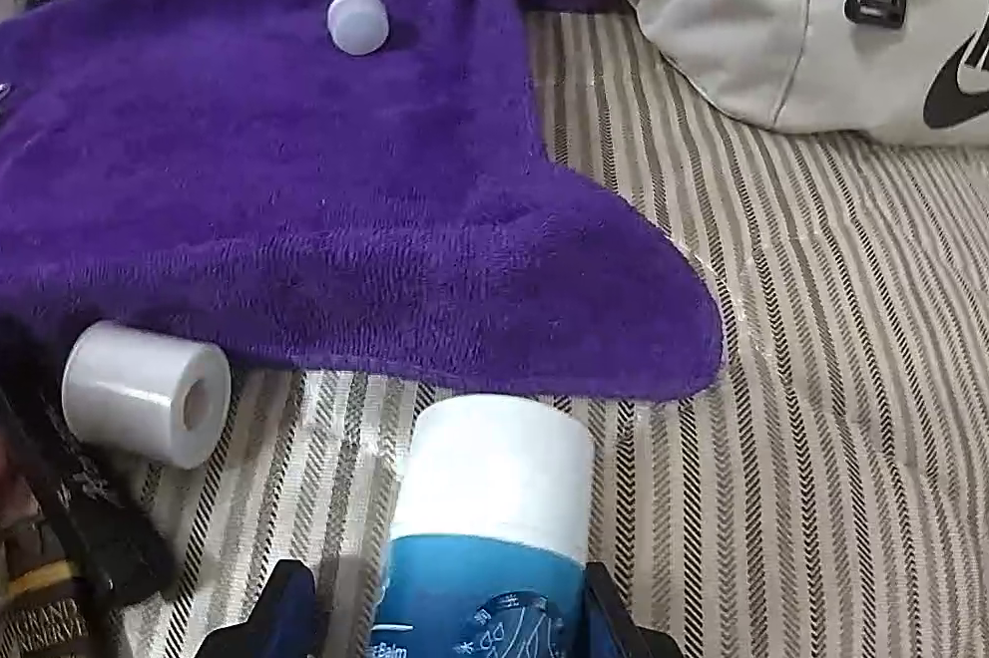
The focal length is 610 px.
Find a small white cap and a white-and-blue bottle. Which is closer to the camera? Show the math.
Small white cap: at (358, 22), depth ≈ 19.8 cm
White-and-blue bottle: at (480, 611), depth ≈ 9.4 cm
Compare the depths: 9.4 < 19.8
Answer: white-and-blue bottle
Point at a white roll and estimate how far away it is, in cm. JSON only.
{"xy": [137, 391], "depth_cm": 11.9}
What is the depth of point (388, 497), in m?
0.134
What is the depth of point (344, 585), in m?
0.126
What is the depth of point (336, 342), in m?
0.142
